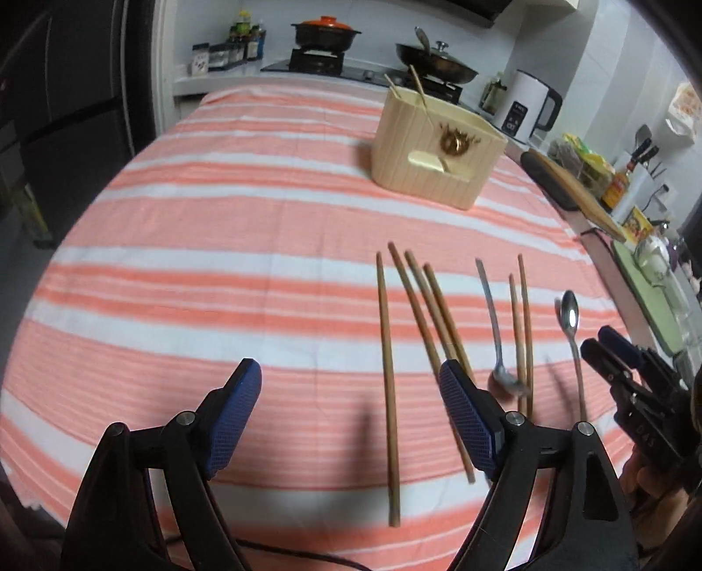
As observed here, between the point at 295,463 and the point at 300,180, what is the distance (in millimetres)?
305

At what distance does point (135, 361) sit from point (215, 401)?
0.443 ft

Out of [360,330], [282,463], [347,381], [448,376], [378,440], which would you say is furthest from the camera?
[360,330]

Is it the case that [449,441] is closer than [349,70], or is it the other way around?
[449,441]

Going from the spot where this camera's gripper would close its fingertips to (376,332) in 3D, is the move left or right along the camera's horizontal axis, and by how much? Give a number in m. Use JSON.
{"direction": "right", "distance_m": 0.023}

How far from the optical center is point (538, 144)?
734 mm

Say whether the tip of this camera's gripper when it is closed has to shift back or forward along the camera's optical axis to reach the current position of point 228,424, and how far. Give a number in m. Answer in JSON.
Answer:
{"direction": "back", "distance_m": 0.055}

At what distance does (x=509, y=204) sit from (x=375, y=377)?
1.410ft

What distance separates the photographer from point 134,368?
0.483 ft

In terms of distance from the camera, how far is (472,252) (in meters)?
0.304

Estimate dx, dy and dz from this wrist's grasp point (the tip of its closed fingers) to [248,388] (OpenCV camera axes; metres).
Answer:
(-0.040, 0.004, -0.033)

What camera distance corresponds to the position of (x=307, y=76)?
575 millimetres

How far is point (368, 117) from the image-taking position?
1.778 feet

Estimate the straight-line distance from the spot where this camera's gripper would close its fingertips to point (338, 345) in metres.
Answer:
0.069

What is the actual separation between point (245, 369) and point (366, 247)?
0.638 feet

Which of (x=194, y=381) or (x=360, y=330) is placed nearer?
(x=194, y=381)

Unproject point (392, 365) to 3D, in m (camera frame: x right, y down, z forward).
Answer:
(0.032, 0.056, 0.195)

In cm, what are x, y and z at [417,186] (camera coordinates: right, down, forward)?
(9.3, -14.1, 33.9)

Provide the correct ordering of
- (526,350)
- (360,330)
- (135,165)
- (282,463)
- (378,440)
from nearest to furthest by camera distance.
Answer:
(282,463)
(378,440)
(360,330)
(526,350)
(135,165)

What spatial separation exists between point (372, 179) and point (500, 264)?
20.7cm

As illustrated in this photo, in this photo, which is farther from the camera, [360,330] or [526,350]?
[526,350]

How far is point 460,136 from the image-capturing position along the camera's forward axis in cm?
27.3

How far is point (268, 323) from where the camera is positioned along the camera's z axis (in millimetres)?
198

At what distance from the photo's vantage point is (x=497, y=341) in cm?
23.0

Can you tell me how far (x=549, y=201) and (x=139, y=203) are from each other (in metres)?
0.796

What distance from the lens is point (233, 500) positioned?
0.382ft

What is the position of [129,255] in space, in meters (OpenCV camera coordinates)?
(-0.217, -0.035, 0.202)
